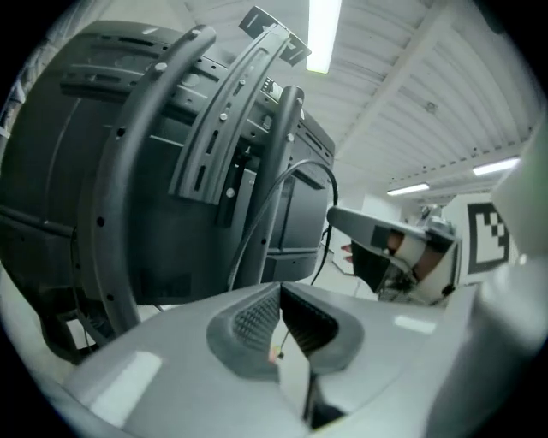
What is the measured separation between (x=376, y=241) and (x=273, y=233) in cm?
31.0

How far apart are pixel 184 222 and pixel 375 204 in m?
4.45

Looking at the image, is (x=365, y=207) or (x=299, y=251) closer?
(x=299, y=251)

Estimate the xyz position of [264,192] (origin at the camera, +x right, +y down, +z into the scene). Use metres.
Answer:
(-0.020, -0.043, 0.203)

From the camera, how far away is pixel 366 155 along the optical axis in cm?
228.7

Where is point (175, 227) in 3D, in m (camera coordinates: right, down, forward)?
(-0.179, 0.014, 0.194)

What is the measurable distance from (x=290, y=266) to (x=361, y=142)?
2.68 meters

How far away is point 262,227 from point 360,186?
174.30 inches

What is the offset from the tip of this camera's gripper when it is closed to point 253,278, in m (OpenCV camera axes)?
(-0.047, 0.048, 0.097)

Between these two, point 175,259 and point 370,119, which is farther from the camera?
point 370,119

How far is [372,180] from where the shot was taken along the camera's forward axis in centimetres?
329.4

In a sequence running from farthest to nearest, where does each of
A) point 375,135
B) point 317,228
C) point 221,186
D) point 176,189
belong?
point 375,135 → point 317,228 → point 221,186 → point 176,189

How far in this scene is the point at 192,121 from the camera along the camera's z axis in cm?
15.3

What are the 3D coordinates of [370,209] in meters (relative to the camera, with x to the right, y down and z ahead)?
(2.766, -0.295, 3.357)

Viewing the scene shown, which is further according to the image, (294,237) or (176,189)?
(294,237)

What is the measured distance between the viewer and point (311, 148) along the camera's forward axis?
1.062 ft

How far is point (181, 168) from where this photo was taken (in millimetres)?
151

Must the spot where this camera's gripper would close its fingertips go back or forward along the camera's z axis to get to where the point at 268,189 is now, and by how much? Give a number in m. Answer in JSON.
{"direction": "forward", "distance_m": 0.092}

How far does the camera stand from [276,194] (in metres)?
0.21

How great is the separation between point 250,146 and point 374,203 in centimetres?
432.5

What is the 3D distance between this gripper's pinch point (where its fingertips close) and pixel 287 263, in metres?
0.32

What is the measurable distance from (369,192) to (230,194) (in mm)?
4259

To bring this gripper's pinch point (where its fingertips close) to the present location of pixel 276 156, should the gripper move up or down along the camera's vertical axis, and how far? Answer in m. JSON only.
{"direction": "up", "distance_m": 0.158}

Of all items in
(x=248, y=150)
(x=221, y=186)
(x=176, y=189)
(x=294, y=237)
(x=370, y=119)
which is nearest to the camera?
(x=176, y=189)

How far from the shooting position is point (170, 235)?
0.19 metres

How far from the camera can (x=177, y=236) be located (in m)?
0.20

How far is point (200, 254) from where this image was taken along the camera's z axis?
228 mm
